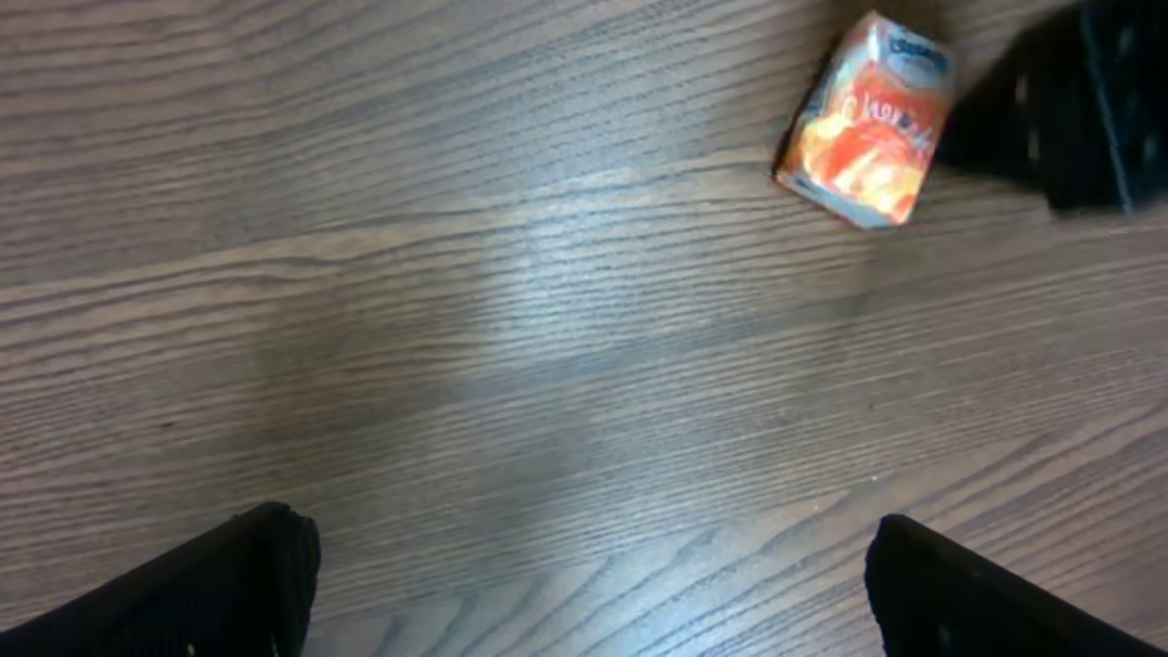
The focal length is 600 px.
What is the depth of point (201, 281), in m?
0.227
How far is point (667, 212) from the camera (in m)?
0.255
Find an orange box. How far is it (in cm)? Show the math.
Location: (865, 134)
Edges: (832, 208), (919, 35)
Span in the image = √((919 - 832)² + (208 - 35)²) = 194 px
Real span ≈ 7.8 cm
Depth = focal length · real span / span in the image = 600 · 7.8 / 194 = 24.1 cm
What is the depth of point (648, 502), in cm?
26.3
